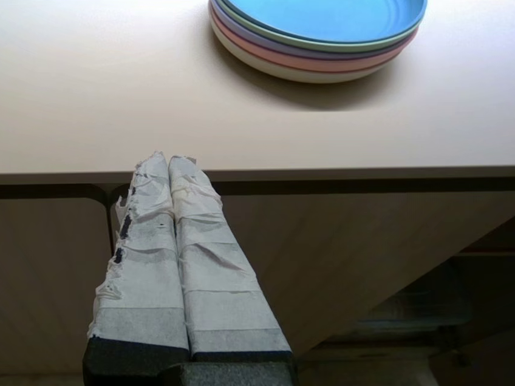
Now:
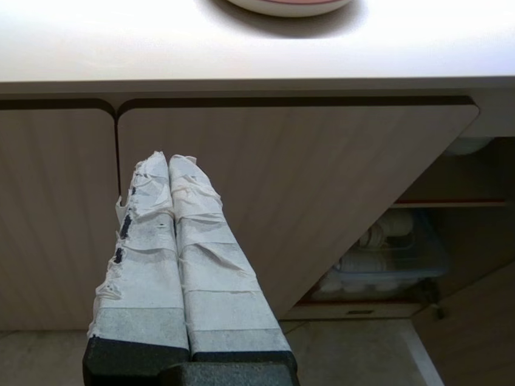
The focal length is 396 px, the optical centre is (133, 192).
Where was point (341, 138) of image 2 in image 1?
[370, 221]
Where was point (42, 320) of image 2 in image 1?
[34, 366]
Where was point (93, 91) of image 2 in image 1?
[78, 181]
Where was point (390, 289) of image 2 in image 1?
[406, 333]
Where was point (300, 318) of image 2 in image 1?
[310, 360]
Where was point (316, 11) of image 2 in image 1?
[341, 79]
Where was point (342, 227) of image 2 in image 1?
[362, 294]
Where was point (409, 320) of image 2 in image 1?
[426, 362]
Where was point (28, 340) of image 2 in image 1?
[21, 382]
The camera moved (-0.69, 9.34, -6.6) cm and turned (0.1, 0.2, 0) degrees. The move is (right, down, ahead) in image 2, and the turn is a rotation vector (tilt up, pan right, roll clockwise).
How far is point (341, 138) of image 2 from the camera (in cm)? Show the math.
Match in image 1: (370, 221)
Lens distortion: small
With the camera's turn undone = (370, 221) rotated by (-0.1, -0.2, 0) degrees = (368, 222)
Parallax in y = 222 - 138 = 84 px
Pixels from centre = 222 - 192 = 30 px
Depth = (focal length · move down - pixels from centre · move ahead) / parallax = (396 · 9.34 - 30 · (-6.6)) / 84 = (3698.64 - (-198)) / 84 = 3896.64 / 84 = 46.4 cm
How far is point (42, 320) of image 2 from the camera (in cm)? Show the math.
Match in image 1: (34, 366)
Lens distortion: small
With the camera's turn undone = (34, 366) rotated by (-0.1, -0.2, 0) degrees = (32, 367)
Parallax in y = 367 - 320 = 47 px
Pixels from centre = 367 - 192 = 175 px
Depth = (focal length · move down - pixels from centre · move ahead) / parallax = (396 · 9.34 - 175 · (-6.6)) / 47 = (3698.64 - (-1155)) / 47 = 4853.64 / 47 = 103.3 cm
